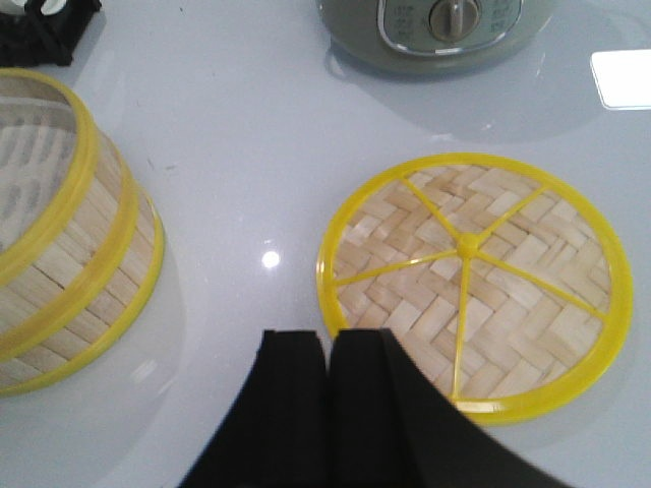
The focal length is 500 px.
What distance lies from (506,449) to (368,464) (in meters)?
0.021

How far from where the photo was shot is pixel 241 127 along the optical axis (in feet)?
1.658

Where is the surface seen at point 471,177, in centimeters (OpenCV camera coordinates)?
(12.0, -4.4, 40.4)

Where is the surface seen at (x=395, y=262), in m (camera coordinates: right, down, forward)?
(0.053, 0.022, 0.362)

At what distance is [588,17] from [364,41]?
0.249 meters

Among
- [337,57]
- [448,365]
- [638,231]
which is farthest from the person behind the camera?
[337,57]

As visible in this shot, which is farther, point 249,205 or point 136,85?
point 136,85

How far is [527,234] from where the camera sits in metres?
0.359

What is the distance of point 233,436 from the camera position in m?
0.080

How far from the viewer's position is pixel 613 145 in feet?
1.429

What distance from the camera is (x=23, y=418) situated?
0.368 metres

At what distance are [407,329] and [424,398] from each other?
253 millimetres

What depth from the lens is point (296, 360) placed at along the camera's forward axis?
10.1 cm

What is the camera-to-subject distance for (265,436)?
7.9 centimetres

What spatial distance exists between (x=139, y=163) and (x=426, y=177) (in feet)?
0.914

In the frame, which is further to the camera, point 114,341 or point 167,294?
point 167,294

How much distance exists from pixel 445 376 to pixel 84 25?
1.963 feet

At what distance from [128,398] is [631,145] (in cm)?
45.4

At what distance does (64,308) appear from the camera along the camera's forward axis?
33.5cm

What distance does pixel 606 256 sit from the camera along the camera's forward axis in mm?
357

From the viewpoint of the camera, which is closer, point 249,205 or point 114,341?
point 114,341

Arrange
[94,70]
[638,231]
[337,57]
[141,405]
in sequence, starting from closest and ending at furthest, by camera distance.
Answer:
[141,405]
[638,231]
[337,57]
[94,70]

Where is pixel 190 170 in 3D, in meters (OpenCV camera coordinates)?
(-0.126, -0.060, 0.481)
